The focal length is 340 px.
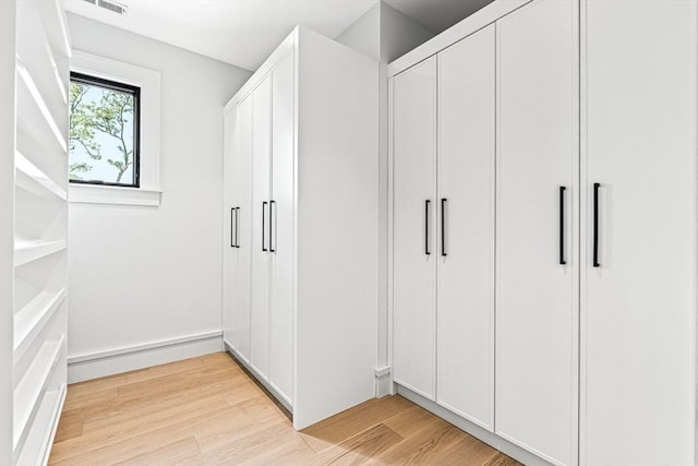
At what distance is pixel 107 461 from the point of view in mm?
1578

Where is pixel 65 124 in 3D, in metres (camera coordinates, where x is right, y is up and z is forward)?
(-1.64, 0.63, 2.00)

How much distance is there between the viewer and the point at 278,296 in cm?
207

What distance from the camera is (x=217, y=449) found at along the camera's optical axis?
5.47 ft

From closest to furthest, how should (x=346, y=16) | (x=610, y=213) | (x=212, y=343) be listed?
(x=610, y=213) < (x=346, y=16) < (x=212, y=343)

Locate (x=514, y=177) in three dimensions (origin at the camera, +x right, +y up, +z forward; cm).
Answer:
(75, 25, 156)

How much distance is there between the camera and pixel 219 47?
280 centimetres

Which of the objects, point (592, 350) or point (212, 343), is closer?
point (592, 350)

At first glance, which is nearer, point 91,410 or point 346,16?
point 91,410

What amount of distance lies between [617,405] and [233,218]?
8.38 feet

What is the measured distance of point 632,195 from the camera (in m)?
1.22

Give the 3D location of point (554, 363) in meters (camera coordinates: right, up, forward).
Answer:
(0.86, -0.54, 1.43)

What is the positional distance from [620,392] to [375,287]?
4.16 feet

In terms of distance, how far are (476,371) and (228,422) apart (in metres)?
1.36

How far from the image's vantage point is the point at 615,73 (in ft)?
4.12

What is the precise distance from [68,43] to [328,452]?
8.56ft

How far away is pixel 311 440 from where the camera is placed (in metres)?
1.74

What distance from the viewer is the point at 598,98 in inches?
51.3

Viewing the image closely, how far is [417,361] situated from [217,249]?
194cm

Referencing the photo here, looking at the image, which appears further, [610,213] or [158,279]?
[158,279]

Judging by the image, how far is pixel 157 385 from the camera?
2.34 meters

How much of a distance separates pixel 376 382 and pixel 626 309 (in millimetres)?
1407

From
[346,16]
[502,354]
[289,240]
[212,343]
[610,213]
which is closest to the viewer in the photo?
[610,213]
